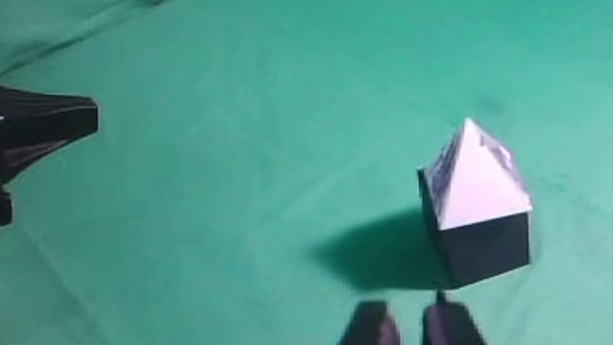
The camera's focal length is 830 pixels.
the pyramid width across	0.07m
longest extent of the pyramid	0.10m
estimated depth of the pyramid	0.51m
